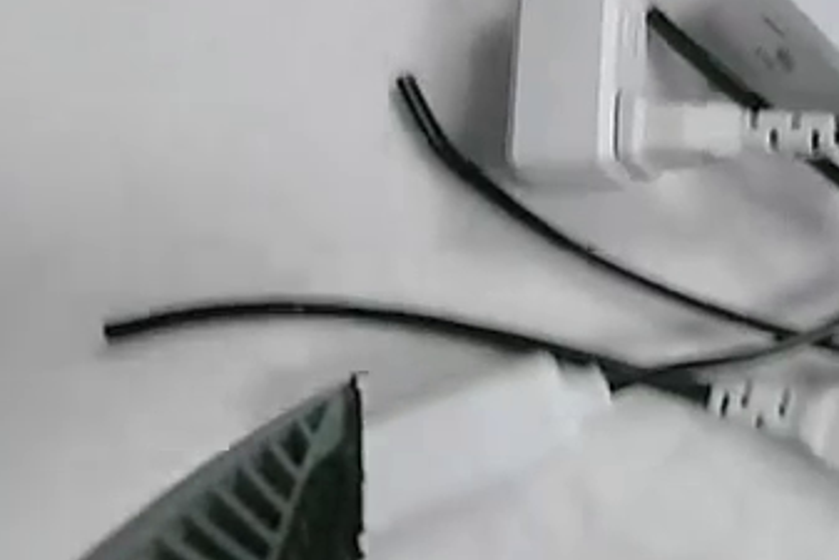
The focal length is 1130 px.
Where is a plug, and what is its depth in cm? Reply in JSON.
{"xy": [581, 13], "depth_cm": 20.1}
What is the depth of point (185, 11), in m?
0.219
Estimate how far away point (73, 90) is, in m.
0.218
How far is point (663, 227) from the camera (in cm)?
20.6
